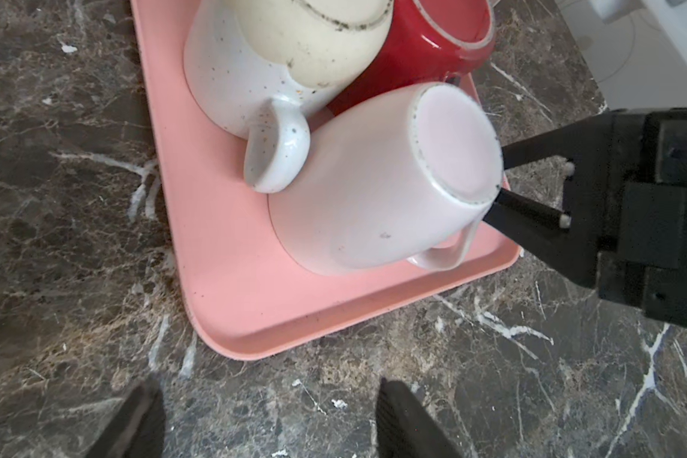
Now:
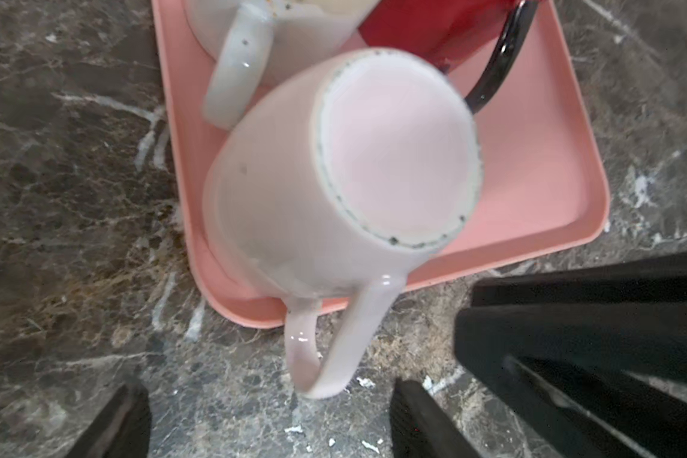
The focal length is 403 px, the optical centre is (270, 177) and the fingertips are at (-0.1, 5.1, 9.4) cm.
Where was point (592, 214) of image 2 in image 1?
[510, 242]
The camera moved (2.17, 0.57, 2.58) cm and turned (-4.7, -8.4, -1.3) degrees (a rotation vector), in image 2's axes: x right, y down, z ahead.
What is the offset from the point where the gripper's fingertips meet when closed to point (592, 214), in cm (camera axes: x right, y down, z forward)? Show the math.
Same point in image 1: (510, 242)
Lens distortion: small
Corrected for the turn = (510, 242) rotated by (4.7, 8.4, 1.3) degrees = (594, 220)
Disparity in y = 220 - 214 = 6 px, too small to triangulate
Depth by eye ≈ 25.6 cm
Right of the camera ≈ 20.5 cm
Down from the camera ≈ 2.2 cm
From the fingertips = (right, down, depth) - fingertips = (20.5, 2.2, 25.6) - (-0.1, 5.1, 9.4) = (20.6, -2.9, 16.2) cm
Between the fingers? no
